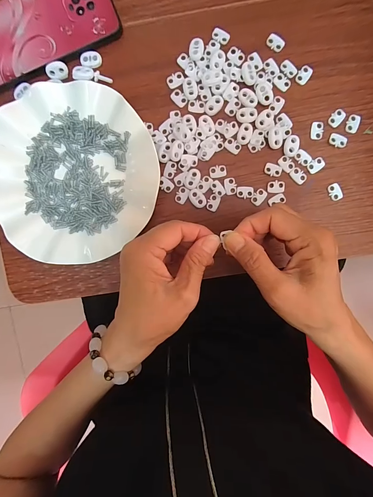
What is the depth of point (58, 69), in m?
0.28
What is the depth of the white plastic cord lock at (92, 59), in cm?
28.9
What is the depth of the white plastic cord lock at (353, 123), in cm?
28.9
